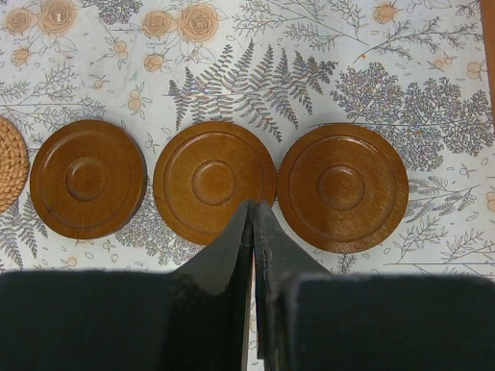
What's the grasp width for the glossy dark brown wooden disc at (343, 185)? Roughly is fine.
11 centimeters
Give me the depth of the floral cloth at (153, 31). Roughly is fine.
36 centimeters
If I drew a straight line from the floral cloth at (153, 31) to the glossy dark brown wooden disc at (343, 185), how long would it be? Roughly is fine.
23 centimeters
